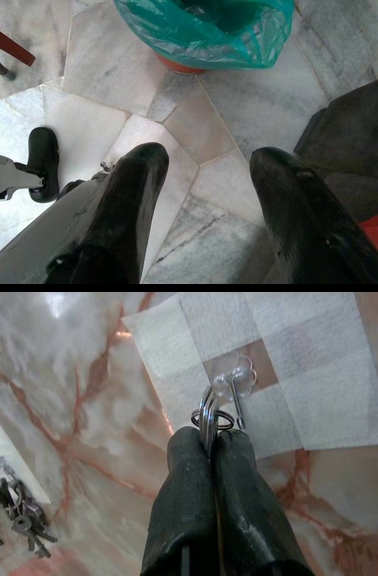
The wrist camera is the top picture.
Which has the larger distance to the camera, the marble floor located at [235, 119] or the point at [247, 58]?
The marble floor located at [235, 119] is the farther one.
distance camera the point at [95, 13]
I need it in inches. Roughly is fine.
Approximately 24 in.
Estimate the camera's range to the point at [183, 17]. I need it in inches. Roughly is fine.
15 in or so.
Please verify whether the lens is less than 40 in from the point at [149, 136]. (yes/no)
Yes.
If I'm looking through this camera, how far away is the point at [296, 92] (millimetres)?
It's roughly 656 mm from the lens.
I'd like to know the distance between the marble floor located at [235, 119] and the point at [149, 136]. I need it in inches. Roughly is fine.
Straight line: 9 in.
